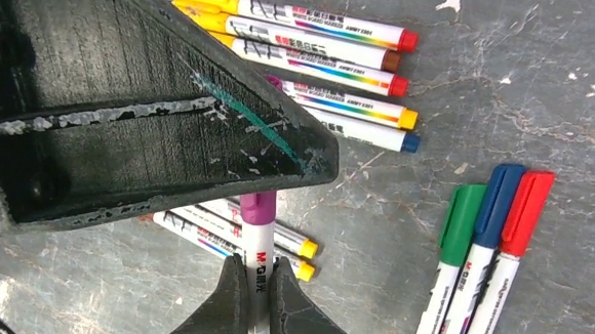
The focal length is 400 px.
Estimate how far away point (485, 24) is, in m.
0.189
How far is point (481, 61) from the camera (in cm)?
19.2
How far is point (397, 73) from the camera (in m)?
0.206
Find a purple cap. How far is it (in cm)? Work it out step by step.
Position in the image: (259, 207)
Opposite edges: (240, 207), (275, 207)
Size in pixels = 275 - 240 = 35 px
Actual size ≈ 1.1 cm
Depth = focal length × actual size / size in pixels = 400 × 1.1 / 35 = 12.6 cm
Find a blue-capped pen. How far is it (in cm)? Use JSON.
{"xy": [507, 174], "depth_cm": 18.4}
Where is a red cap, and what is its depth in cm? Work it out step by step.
Position in the image: (537, 182)
Opposite edges: (508, 253), (541, 171)
Size in pixels = √((541 - 508)² + (253 - 171)²) = 88 px
Actual size ≈ 4.0 cm
Depth = focal length × actual size / size in pixels = 400 × 4.0 / 88 = 18.2 cm
